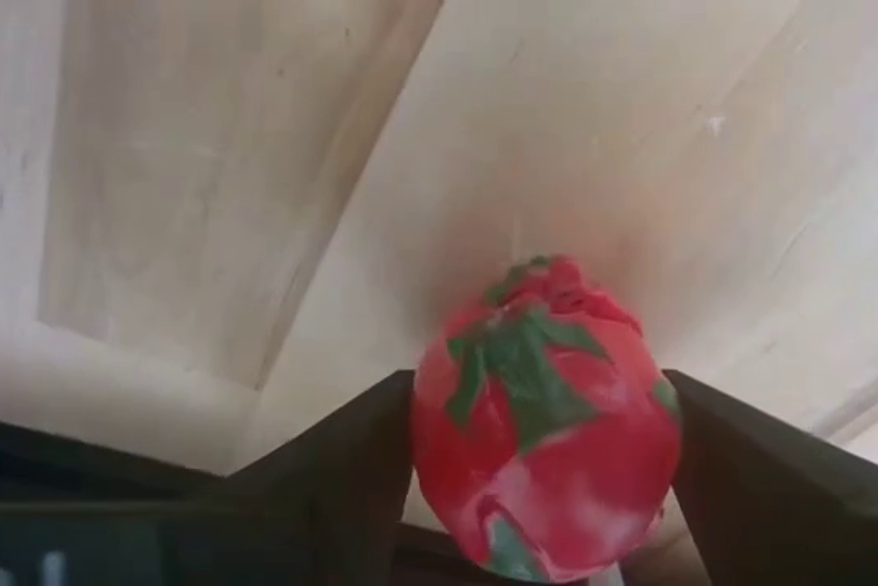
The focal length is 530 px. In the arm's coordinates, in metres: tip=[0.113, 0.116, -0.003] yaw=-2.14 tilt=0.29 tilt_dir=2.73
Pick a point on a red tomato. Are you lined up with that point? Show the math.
Red tomato: at (547, 432)
Where the gripper would land: (544, 386)
Gap right in the image ≈ -0.004 m
Gap up in the image ≈ 0.021 m, ignoring height (the point only appears below the landing spot because of the viewpoint)
Image right, in the arm's axes = (cos(yaw), sin(yaw)) = (cos(-2.14), sin(-2.14)) = (-0.539, -0.842)
Image up, in the arm's axes = (-sin(yaw), cos(yaw)) = (0.842, -0.539)
Move = gap right · image right + gap up · image up = -0.004 · (-0.539, -0.842) + 0.021 · (0.842, -0.539) = (0.020, -0.008) m
New position = tip + move = (0.113, 0.116) + (0.020, -0.008) = (0.133, 0.108) m
Length of the move = √(0.020² + (-0.008)²) = 0.022 m
Lined up (within 0.02 m)? 0.022 ≥ 0.02, so no
